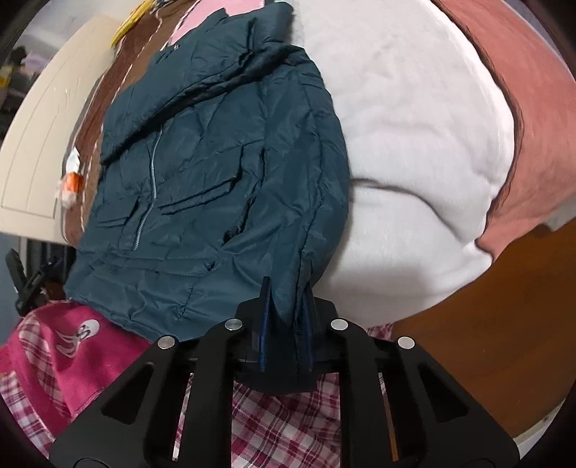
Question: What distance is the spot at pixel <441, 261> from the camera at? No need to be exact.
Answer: 5 inches

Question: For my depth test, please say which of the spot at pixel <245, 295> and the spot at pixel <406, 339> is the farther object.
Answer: the spot at pixel <245, 295>

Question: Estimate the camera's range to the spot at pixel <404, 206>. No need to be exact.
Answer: 6 inches

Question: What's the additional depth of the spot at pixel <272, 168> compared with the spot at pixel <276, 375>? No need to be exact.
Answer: 5 inches

